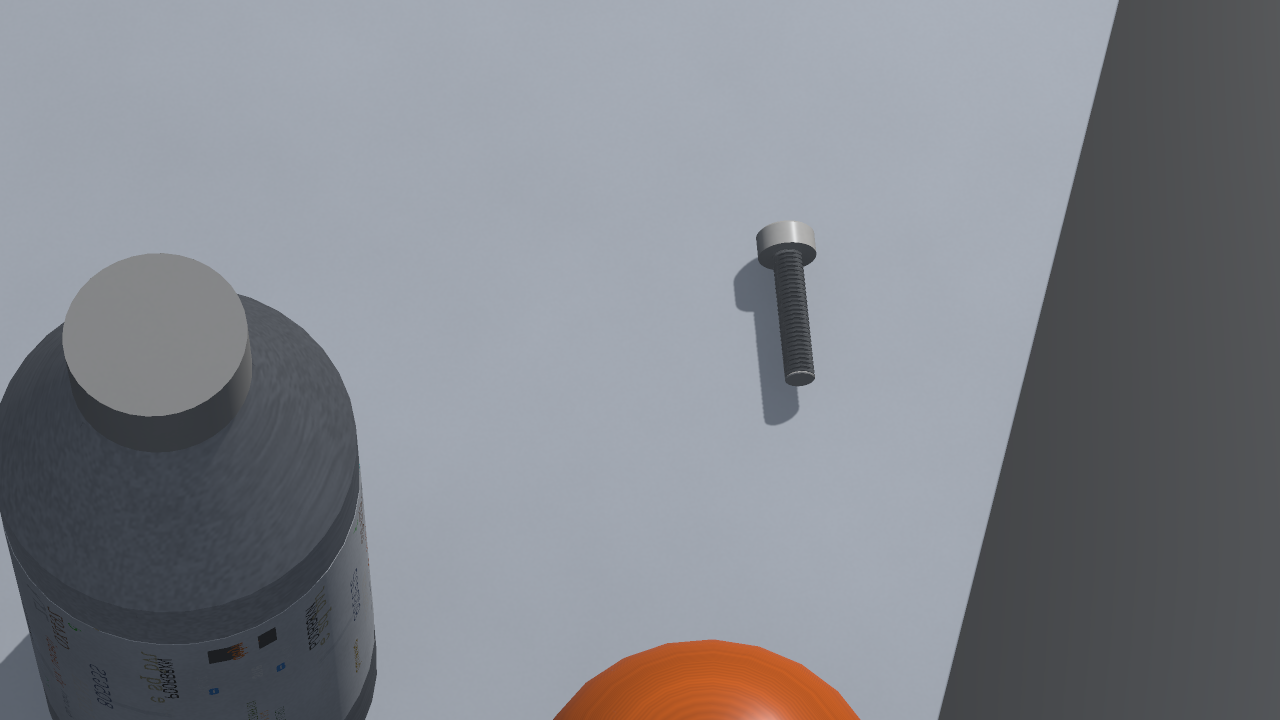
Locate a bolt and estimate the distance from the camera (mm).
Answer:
[788, 264], 926 mm

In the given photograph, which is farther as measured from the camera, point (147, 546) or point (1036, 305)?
point (1036, 305)

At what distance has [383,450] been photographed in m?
0.916

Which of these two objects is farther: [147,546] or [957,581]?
[957,581]

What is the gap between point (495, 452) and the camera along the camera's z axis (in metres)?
0.916

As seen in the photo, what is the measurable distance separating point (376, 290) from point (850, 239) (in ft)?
0.306

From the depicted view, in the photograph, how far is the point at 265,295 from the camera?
3.055ft

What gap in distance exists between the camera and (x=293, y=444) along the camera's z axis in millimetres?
799

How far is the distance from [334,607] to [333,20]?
170 mm

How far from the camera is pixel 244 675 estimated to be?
0.827 metres

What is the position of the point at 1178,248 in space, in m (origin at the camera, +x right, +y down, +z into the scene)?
(0.105, -0.022, 0.938)

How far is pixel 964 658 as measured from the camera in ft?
2.941

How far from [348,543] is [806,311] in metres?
0.136

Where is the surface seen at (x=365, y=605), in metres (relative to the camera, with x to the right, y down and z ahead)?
(-0.049, 0.044, 0.857)

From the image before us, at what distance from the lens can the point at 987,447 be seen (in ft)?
3.010

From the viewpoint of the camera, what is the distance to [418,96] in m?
0.952

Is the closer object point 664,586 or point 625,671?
point 625,671
